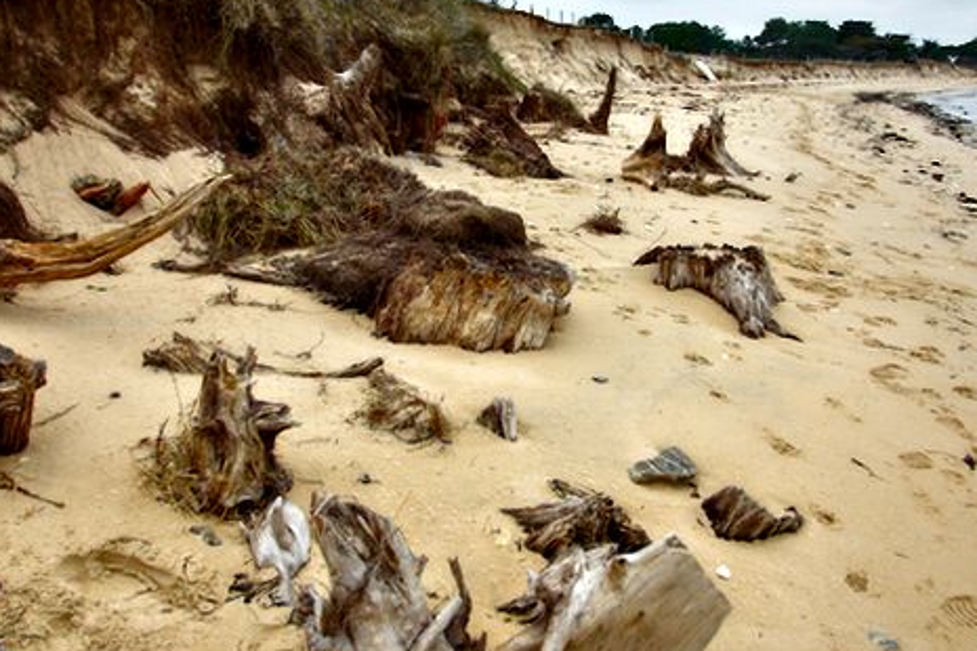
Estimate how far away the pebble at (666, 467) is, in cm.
335.7
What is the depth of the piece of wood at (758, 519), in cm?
307.2
